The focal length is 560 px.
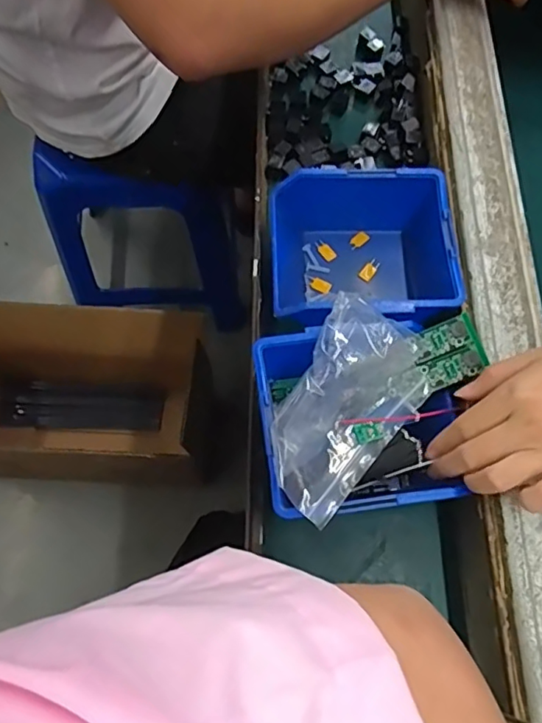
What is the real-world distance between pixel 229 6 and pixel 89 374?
0.730 m

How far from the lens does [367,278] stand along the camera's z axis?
462 mm

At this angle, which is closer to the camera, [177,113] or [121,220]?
[177,113]

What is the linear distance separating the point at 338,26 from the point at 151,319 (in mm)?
541

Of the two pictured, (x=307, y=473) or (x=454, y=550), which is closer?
(x=307, y=473)

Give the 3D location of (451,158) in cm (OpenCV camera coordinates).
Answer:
(14.3, -16.1, 44.2)

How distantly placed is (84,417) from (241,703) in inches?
39.80

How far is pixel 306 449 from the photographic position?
1.181 feet

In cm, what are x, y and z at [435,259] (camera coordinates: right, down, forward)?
(12.3, -7.6, 41.8)

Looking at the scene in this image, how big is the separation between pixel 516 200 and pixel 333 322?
18.8 cm

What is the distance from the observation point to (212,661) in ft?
0.524

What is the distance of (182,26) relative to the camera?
426mm

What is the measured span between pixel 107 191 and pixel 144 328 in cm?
22.3

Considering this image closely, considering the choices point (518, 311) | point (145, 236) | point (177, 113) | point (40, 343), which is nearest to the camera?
point (518, 311)

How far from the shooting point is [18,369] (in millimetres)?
991

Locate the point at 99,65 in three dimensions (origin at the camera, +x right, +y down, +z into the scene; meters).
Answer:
(-0.182, -0.314, 0.593)

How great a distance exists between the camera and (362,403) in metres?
0.384

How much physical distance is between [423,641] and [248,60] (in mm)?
446

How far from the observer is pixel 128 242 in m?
1.208

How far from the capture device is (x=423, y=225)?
0.450 metres

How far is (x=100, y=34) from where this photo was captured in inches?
22.17

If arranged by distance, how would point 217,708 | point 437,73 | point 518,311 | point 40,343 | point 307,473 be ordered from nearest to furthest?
point 217,708
point 307,473
point 518,311
point 437,73
point 40,343

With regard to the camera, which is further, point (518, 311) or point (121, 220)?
point (121, 220)
